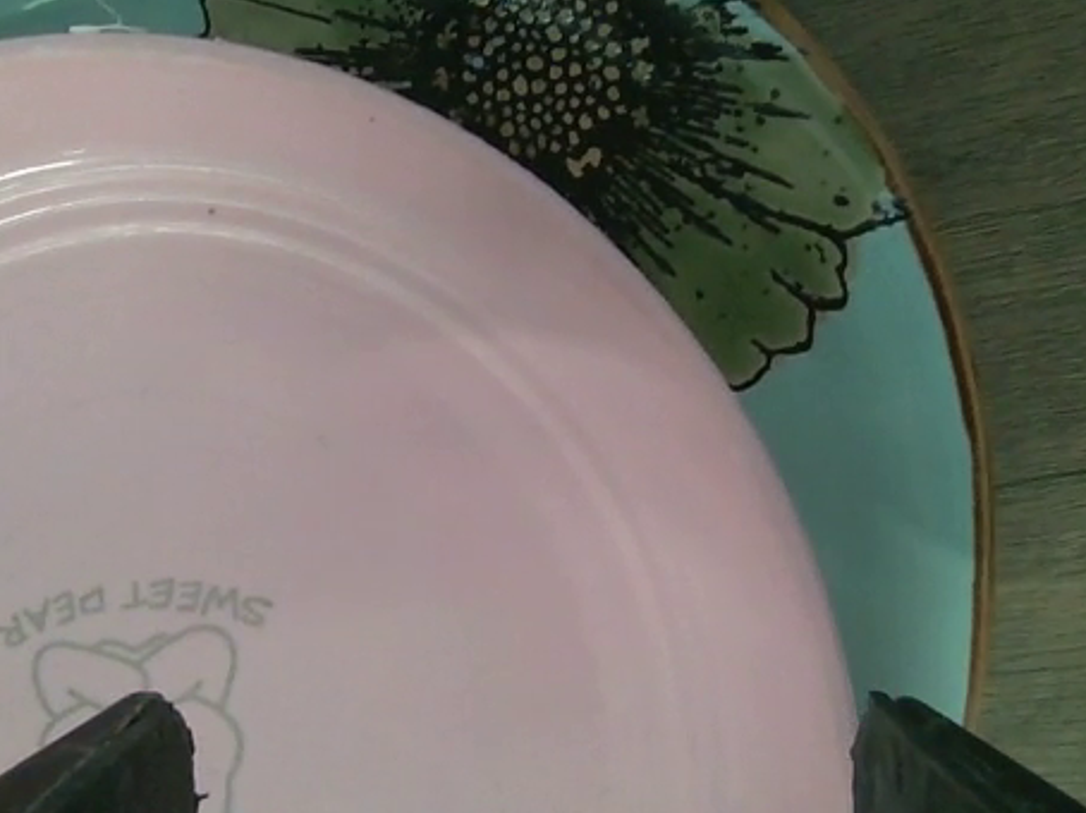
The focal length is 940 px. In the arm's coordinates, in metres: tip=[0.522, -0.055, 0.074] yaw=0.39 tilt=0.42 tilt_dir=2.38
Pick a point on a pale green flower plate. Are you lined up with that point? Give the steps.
Pale green flower plate: pixel (560, 34)
Spot straight below the gripper: (564, 654)
Offset right in the image ≈ -0.001 m
Offset up in the image ≈ 0.084 m
Image right, in the arm's axes = (cos(yaw), sin(yaw)) = (cos(0.39), sin(0.39)) = (0.925, 0.380)
Image up, in the arm's axes = (-sin(yaw), cos(yaw)) = (-0.380, 0.925)
Move = offset right · image right + offset up · image up = -0.001 · (0.925, 0.380) + 0.084 · (-0.380, 0.925) = (-0.033, 0.077) m
New position = tip + move = (0.522, -0.055) + (-0.033, 0.077) = (0.489, 0.022) m
Distance to move = √((-0.033)² + 0.077²) = 0.084 m
Lined up (within 0.02 m)? 0.084 ≥ 0.02, so no
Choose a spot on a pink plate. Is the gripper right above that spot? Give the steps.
Pink plate: pixel (297, 512)
Spot straight below the gripper: (564, 654)
Offset right in the image ≈ -0.039 m
Offset up in the image ≈ 0.018 m
Image right, in the arm's axes = (cos(yaw), sin(yaw)) = (cos(0.39), sin(0.39)) = (0.925, 0.380)
Image up, in the arm's axes = (-sin(yaw), cos(yaw)) = (-0.380, 0.925)
Move = offset right · image right + offset up · image up = -0.039 · (0.925, 0.380) + 0.018 · (-0.380, 0.925) = (-0.043, 0.002) m
New position = tip + move = (0.522, -0.055) + (-0.043, 0.002) = (0.479, -0.053) m
Distance to move = √((-0.043)² + 0.002²) = 0.043 m
Lined up (within 0.02 m)? 0.043 ≥ 0.02, so no
